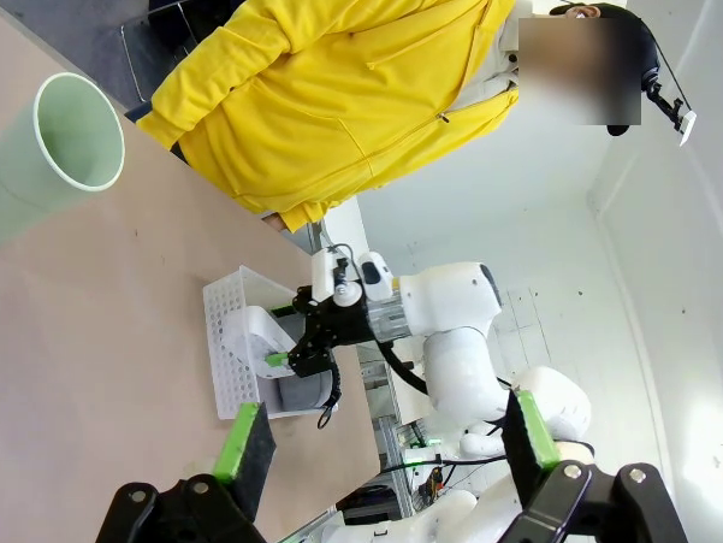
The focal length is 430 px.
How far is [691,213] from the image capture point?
6.900 feet

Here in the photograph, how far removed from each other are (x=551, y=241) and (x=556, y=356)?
105.2 centimetres

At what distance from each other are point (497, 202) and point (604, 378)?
178.0 cm

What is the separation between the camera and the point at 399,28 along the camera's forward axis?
0.62m

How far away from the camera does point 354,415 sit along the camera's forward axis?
1052 millimetres

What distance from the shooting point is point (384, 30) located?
63.2 cm

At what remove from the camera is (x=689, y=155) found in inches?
77.42

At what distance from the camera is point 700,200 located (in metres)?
1.97

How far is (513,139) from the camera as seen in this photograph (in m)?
2.97

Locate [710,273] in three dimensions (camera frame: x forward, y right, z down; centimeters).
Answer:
(200.0, 207.4, -0.9)

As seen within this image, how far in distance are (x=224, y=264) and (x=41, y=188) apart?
1.552 ft

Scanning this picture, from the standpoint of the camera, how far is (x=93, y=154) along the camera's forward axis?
27.8cm

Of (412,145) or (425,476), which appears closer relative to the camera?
(412,145)

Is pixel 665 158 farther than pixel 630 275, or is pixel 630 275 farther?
pixel 630 275

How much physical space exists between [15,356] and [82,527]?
0.16 meters

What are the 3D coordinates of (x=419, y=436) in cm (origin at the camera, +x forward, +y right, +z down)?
(251.0, 35.4, 100.7)

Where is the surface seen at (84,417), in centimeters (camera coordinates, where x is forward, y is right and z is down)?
(34.0, -26.5, 13.6)

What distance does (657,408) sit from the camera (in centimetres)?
286.2

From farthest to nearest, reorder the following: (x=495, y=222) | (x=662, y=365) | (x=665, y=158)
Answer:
1. (x=495, y=222)
2. (x=662, y=365)
3. (x=665, y=158)

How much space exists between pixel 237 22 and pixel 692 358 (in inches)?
123.65

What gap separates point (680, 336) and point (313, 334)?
3.00 m

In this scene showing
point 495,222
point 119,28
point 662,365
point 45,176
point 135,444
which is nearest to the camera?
point 45,176
